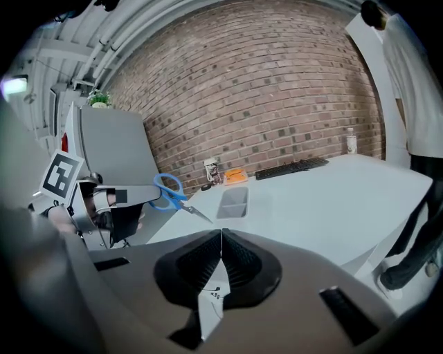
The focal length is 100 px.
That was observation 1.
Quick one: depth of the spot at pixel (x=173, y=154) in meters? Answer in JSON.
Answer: {"estimate_m": 0.781}
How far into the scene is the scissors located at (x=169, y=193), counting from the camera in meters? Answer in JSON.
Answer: {"estimate_m": 0.182}
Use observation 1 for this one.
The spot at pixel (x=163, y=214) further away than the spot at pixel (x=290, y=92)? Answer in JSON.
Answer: {"estimate": true}
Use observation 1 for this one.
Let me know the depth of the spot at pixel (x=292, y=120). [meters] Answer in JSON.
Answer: {"estimate_m": 0.533}
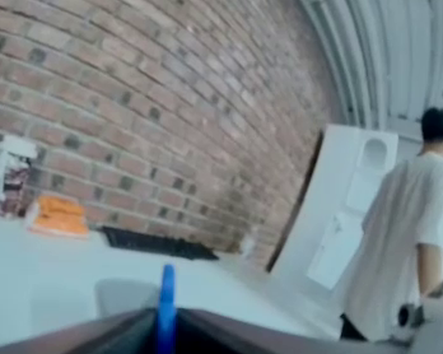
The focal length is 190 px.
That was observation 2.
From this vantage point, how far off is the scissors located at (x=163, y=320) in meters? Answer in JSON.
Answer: {"estimate_m": 0.086}
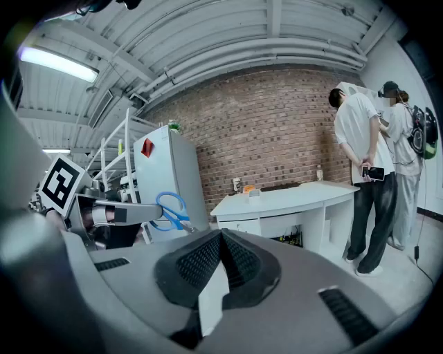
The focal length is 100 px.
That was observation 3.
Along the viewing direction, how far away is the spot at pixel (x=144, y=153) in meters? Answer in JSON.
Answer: {"estimate_m": 0.841}
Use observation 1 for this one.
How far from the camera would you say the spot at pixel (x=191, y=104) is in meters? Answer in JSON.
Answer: {"estimate_m": 0.633}
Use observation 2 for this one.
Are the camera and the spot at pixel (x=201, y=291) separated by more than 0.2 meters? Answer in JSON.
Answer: {"estimate": true}
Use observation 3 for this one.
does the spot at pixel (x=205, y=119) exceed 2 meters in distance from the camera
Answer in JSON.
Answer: {"estimate": false}
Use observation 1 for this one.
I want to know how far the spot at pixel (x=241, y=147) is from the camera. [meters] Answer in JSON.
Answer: {"estimate_m": 0.658}
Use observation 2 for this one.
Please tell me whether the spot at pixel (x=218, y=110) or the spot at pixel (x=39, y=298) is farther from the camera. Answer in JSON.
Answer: {"estimate": "spot at pixel (x=218, y=110)"}
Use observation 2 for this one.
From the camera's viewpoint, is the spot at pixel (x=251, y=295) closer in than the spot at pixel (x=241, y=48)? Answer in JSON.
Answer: {"estimate": true}
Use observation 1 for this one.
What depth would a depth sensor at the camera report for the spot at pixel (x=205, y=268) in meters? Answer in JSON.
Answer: {"estimate_m": 0.076}
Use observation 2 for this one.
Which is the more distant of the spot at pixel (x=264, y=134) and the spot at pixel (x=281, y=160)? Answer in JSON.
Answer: {"estimate": "spot at pixel (x=281, y=160)"}
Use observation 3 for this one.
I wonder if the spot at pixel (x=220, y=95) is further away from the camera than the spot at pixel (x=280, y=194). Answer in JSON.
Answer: {"estimate": true}
